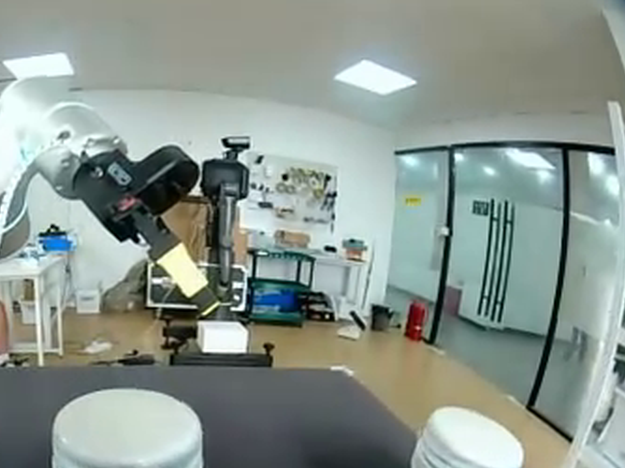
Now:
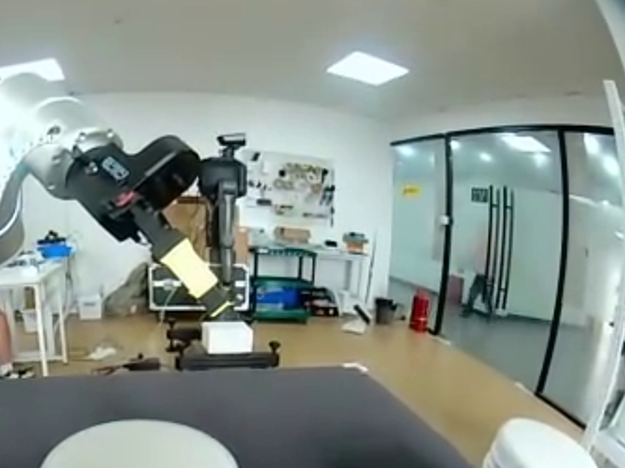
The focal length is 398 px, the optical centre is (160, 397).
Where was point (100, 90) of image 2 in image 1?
[108, 86]
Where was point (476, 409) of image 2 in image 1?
hidden
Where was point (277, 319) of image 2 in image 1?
[273, 321]
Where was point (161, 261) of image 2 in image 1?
[158, 261]
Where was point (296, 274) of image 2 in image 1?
[294, 277]
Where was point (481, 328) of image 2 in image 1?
[476, 340]
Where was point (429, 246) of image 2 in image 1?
[428, 256]
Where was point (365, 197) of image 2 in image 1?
[367, 204]
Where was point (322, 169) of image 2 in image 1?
[325, 175]
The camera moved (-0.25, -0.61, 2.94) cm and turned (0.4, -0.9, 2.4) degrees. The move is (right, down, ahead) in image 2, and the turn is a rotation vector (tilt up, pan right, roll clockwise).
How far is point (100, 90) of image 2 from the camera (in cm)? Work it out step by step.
Match in image 1: (108, 86)
Lens distortion: too large to triangulate
Estimated depth ≈ 327.5 cm
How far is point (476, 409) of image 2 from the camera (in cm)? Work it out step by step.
Match in image 1: hidden, so can't triangulate
Estimated depth ≈ 208.4 cm
